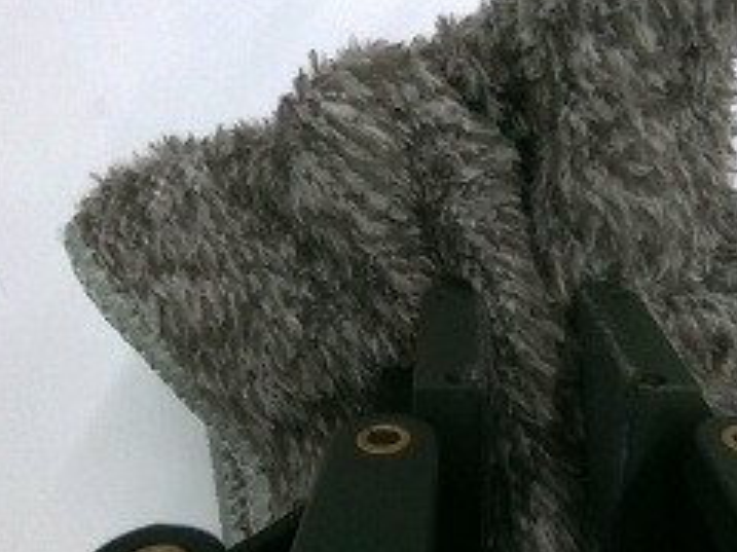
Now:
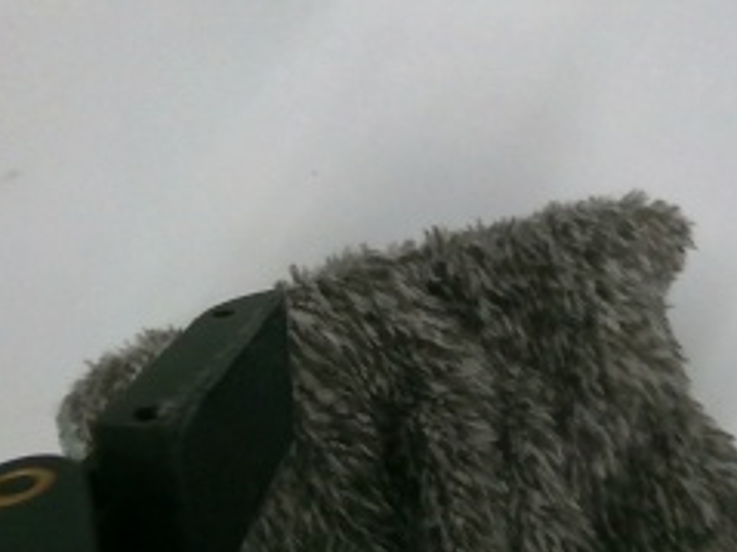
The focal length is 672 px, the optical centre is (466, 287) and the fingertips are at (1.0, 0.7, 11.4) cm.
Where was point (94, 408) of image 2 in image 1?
[238, 297]
